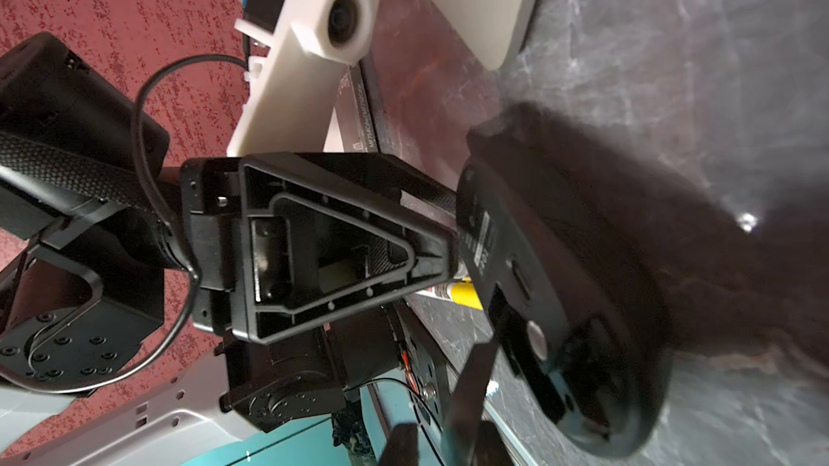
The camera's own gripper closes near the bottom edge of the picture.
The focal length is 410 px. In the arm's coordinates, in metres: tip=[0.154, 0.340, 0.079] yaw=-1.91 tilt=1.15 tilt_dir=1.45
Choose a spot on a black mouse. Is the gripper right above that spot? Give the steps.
Black mouse: pixel (573, 268)
Where the gripper would land: (560, 385)
Offset right in the image ≈ -0.012 m (measured in the arm's xy plane; from this camera angle, the point appears right of the landing spot)
Offset up in the image ≈ 0.028 m
Image right, in the arm's axes = (cos(yaw), sin(yaw)) = (cos(-1.91), sin(-1.91)) = (-0.333, -0.943)
Image up, in the arm's axes = (-sin(yaw), cos(yaw)) = (0.943, -0.333)
Move = offset right × image right + offset up × image up = -0.012 × (-0.333, -0.943) + 0.028 × (0.943, -0.333) = (0.030, 0.002) m
Target = tip + move = (0.154, 0.340) + (0.030, 0.002) = (0.184, 0.342) m
Distance to move = √(0.030² + 0.002²) = 0.030 m
Lined up (within 0.02 m)? 0.030 ≥ 0.02, so no
